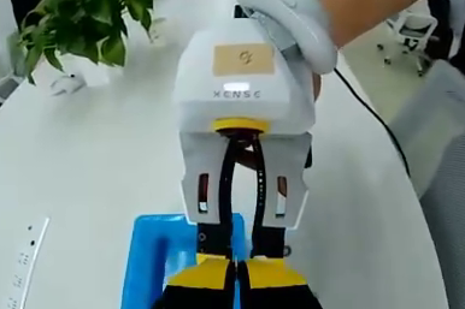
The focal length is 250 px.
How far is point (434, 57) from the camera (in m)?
1.686
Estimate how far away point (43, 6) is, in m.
0.433
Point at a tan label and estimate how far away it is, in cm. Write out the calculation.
Position in the image: (234, 59)
Opposite edges: (214, 60), (273, 58)
Span in pixels = sqrt((273 - 214)**2 + (60 - 58)**2) = 59 px
Physical span ~ 2.4 cm
Distance from the camera = focal length * physical span / span in pixels = 250 * 2.4 / 59 = 10.2 cm
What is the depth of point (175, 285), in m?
0.079
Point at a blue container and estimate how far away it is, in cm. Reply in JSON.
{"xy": [162, 251], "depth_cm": 28.2}
